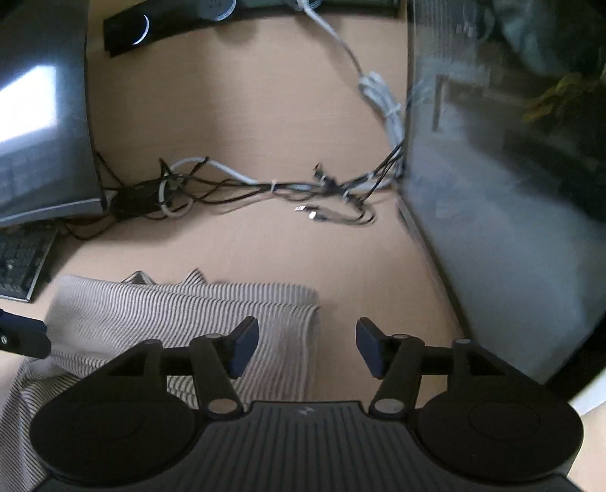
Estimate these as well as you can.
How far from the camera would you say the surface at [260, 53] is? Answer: 335 mm
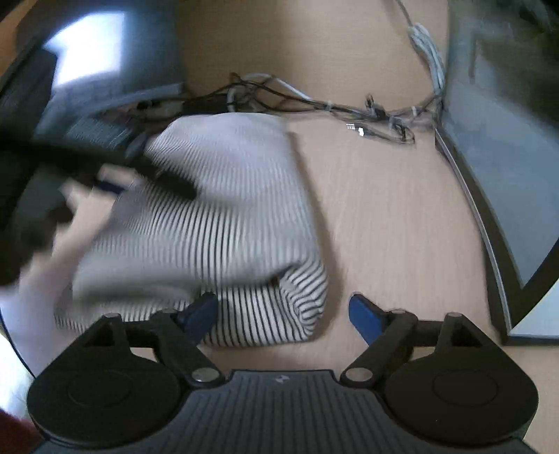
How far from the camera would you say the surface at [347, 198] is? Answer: 307 mm
